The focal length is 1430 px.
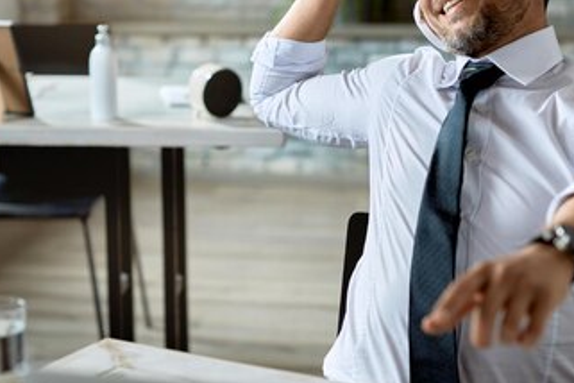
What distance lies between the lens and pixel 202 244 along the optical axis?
512 centimetres

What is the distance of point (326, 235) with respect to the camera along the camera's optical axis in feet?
17.3

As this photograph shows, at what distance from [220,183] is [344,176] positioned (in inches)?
20.6

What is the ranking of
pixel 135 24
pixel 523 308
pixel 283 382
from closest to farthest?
pixel 523 308 → pixel 283 382 → pixel 135 24

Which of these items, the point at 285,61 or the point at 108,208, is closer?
the point at 285,61

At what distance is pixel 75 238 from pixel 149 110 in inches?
74.4

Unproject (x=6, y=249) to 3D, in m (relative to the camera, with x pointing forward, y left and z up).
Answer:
(5.02, 0.99, -0.20)

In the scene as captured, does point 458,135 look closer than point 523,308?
No

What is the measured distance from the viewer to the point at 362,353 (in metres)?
2.08

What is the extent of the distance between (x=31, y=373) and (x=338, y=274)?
145 inches

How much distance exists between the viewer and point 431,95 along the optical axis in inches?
85.5

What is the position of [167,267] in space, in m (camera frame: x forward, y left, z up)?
(3.43, 0.29, -0.18)

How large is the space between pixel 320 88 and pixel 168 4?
3.91 m

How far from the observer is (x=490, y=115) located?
2071 mm

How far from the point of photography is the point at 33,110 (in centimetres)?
325

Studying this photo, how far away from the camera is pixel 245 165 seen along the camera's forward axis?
20.1 ft

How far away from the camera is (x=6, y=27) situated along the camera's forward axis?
3140mm

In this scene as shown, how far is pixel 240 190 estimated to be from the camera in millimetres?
5938

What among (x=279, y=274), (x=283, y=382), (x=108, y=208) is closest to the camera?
(x=283, y=382)

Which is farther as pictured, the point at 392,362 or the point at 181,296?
the point at 181,296

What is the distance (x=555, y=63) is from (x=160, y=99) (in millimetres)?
1574

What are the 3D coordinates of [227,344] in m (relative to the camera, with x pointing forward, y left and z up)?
(4.11, 0.17, -0.44)

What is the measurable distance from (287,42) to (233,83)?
0.87m
